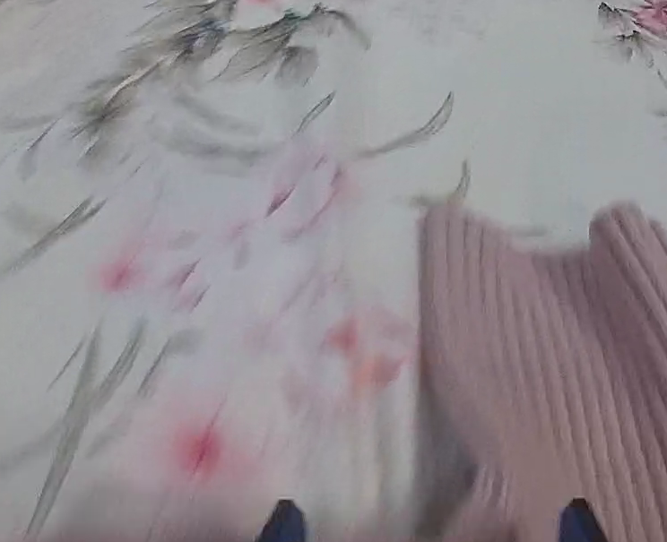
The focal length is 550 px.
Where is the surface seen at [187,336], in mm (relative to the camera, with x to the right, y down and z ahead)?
(-50, 21, 183)

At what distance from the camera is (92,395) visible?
16.7 cm

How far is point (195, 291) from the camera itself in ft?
0.637

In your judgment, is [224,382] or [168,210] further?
[168,210]

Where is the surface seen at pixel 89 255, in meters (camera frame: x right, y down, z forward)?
(-0.097, -0.010, 0.204)

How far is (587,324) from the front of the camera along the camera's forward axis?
0.196 meters

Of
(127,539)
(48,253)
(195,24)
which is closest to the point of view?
(127,539)

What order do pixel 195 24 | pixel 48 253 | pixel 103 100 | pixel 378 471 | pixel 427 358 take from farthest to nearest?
pixel 195 24 > pixel 103 100 > pixel 48 253 > pixel 427 358 > pixel 378 471

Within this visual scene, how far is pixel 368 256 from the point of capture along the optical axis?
0.677ft

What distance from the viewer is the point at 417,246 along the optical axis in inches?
8.31

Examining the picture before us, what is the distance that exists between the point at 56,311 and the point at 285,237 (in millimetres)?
91

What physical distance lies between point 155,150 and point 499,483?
202 millimetres

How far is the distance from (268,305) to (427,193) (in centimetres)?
8.5

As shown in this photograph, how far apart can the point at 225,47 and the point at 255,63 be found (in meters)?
0.026

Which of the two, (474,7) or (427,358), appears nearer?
(427,358)

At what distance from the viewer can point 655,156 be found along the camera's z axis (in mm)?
265

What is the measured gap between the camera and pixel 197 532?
0.451 feet

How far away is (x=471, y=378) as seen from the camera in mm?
176

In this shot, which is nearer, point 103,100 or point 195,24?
point 103,100

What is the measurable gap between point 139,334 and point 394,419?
92mm

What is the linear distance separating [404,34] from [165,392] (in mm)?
248

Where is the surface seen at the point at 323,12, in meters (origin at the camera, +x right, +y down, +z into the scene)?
(-0.012, -0.164, 0.320)

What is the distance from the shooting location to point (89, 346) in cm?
17.9
